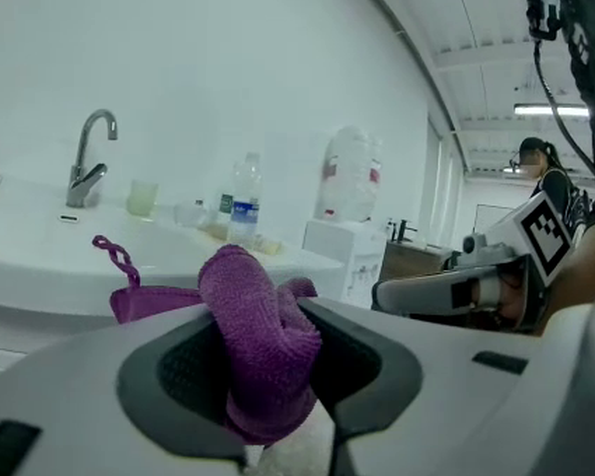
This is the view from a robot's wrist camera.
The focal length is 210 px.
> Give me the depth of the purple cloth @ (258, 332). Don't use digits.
Eight centimetres
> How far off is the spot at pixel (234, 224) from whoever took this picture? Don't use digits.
Forty-four centimetres
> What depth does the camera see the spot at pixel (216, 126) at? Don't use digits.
Sixty-three centimetres
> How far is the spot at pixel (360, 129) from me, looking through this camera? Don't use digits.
Ninety centimetres
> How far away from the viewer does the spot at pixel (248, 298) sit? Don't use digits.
Eight centimetres
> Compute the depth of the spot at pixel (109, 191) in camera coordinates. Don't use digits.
Forty-five centimetres
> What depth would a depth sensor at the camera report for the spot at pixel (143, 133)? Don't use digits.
Forty-eight centimetres
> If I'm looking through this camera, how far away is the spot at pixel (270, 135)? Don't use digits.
Seventy-nine centimetres
